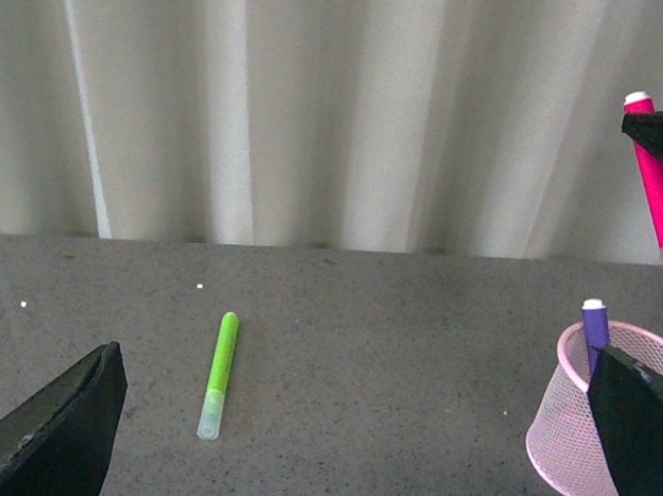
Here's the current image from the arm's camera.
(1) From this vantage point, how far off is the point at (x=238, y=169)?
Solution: Approximately 58.8 centimeters.
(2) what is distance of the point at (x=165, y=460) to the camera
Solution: The depth is 40.3 centimeters.
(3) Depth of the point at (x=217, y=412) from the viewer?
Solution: Somewhere near 43.9 centimeters.
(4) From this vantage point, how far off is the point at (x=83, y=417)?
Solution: Depth: 8.1 centimeters.
